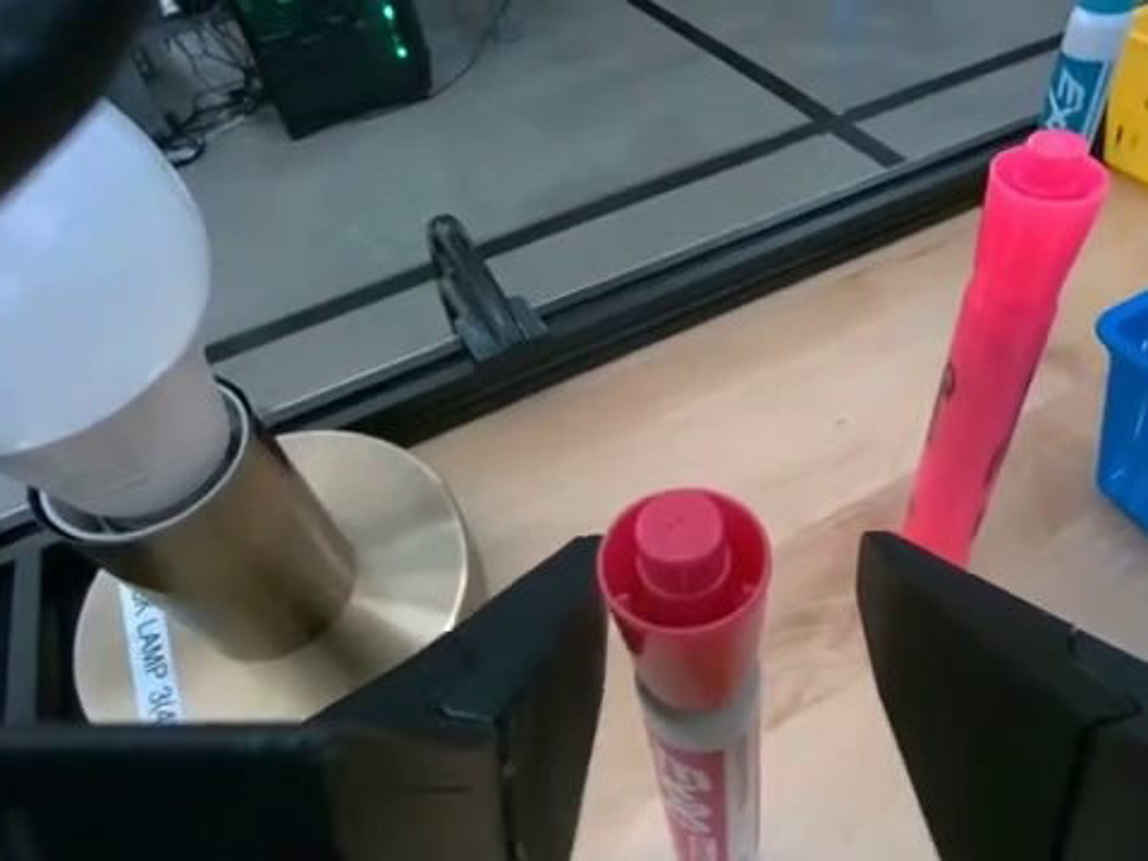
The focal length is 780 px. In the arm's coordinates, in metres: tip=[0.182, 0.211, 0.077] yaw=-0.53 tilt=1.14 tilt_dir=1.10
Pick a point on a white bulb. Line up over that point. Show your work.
White bulb: at (118, 431)
Going straight down, the gripper lands at: (763, 805)
Gap right in the image ≈ -0.093 m
Gap up in the image ≈ 0.020 m
Image right, in the arm's axes = (cos(yaw), sin(yaw)) = (cos(-0.53), sin(-0.53)) = (0.863, -0.506)
Image up, in the arm's axes = (-sin(yaw), cos(yaw)) = (0.506, 0.863)
Move = gap right × image right + gap up × image up = -0.093 × (0.863, -0.506) + 0.020 × (0.506, 0.863) = (-0.070, 0.064) m
New position = tip + move = (0.182, 0.211) + (-0.070, 0.064) = (0.112, 0.275) m
Distance to move = √((-0.070)² + 0.064²) = 0.095 m
Already lined up (within 0.02 m)? 0.095 ≥ 0.02, so no
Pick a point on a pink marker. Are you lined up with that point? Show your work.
Pink marker: at (988, 359)
Going straight down, the gripper lands at: (763, 805)
Gap right in the image ≈ 0.050 m
Gap up in the image ≈ 0.050 m
Image right, in the arm's axes = (cos(yaw), sin(yaw)) = (cos(-0.53), sin(-0.53)) = (0.863, -0.506)
Image up, in the arm's axes = (-sin(yaw), cos(yaw)) = (0.506, 0.863)
Move = gap right × image right + gap up × image up = 0.050 × (0.863, -0.506) + 0.050 × (0.506, 0.863) = (0.068, 0.018) m
New position = tip + move = (0.182, 0.211) + (0.068, 0.018) = (0.250, 0.229) m
Distance to move = √(0.068² + 0.018²) = 0.070 m
Lined up (within 0.02 m)? 0.070 ≥ 0.02, so no
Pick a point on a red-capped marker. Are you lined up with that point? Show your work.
Red-capped marker: at (678, 632)
Going straight down, the gripper lands at: (763, 805)
Gap right in the image ≈ -0.006 m
Gap up in the image ≈ -0.024 m (measured in the arm's xy plane; from this camera angle, the point appears above the landing spot)
Image right, in the arm's axes = (cos(yaw), sin(yaw)) = (cos(-0.53), sin(-0.53)) = (0.863, -0.506)
Image up, in the arm's axes = (-sin(yaw), cos(yaw)) = (0.506, 0.863)
Move = gap right × image right + gap up × image up = -0.006 × (0.863, -0.506) + (-0.024) × (0.506, 0.863) = (-0.017, -0.018) m
New position = tip + move = (0.182, 0.211) + (-0.017, -0.018) = (0.165, 0.193) m
Distance to move = √((-0.017)² + (-0.018)²) = 0.025 m
Lined up (within 0.02 m)? 0.025 ≥ 0.02, so no
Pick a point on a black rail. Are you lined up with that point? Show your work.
Black rail: at (646, 307)
Going straight down, the gripper lands at: (763, 805)
Gap right in the image ≈ -0.026 m
Gap up in the image ≈ 0.160 m
Image right, in the arm's axes = (cos(yaw), sin(yaw)) = (cos(-0.53), sin(-0.53)) = (0.863, -0.506)
Image up, in the arm's axes = (-sin(yaw), cos(yaw)) = (0.506, 0.863)
Move = gap right × image right + gap up × image up = -0.026 × (0.863, -0.506) + 0.160 × (0.506, 0.863) = (0.059, 0.151) m
New position = tip + move = (0.182, 0.211) + (0.059, 0.151) = (0.241, 0.362) m
Distance to move = √(0.059² + 0.151²) = 0.162 m
Lined up (within 0.02 m)? 0.162 ≥ 0.02, so no
